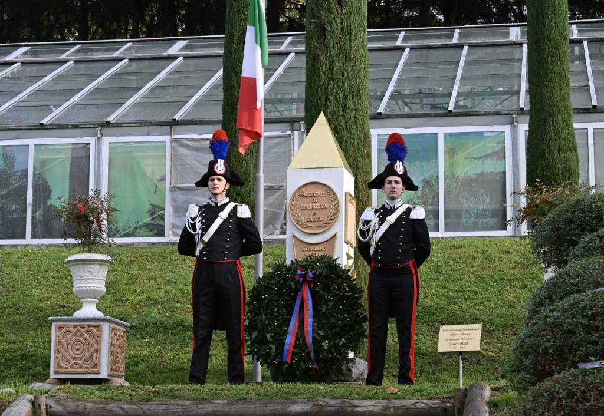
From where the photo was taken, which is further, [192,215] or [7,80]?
[7,80]

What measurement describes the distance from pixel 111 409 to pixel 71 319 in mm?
2663

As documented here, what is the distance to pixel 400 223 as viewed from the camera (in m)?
7.65

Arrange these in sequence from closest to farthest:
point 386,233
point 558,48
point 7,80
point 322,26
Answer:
point 386,233, point 322,26, point 558,48, point 7,80

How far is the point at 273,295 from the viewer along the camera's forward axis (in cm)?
759

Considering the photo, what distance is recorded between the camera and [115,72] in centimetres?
1853

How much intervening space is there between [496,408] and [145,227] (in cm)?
978

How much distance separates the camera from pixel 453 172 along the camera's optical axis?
48.1ft

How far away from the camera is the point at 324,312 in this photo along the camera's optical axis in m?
7.53

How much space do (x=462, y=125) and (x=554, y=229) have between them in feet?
21.7

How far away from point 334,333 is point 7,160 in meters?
9.60

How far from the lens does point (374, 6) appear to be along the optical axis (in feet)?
86.3

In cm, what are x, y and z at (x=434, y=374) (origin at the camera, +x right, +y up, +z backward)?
(126, -158, -945)

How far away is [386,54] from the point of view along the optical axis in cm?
1836

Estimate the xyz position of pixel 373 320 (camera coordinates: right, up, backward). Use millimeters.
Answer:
(536, -852, -7500)

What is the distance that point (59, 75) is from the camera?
18.5 meters

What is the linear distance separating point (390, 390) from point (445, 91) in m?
9.95

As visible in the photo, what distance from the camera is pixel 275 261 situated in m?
12.7

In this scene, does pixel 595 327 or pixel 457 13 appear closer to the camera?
pixel 595 327

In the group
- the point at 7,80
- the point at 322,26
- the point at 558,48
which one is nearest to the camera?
the point at 322,26

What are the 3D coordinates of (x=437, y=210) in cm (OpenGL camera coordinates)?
(198, -4, -1452)

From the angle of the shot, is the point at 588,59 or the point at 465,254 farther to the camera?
the point at 588,59

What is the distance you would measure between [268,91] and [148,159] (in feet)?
8.04
